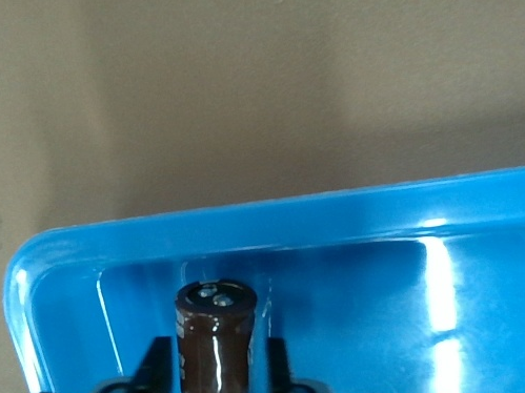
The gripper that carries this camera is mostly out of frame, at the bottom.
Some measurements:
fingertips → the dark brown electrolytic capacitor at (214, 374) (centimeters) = 2.8
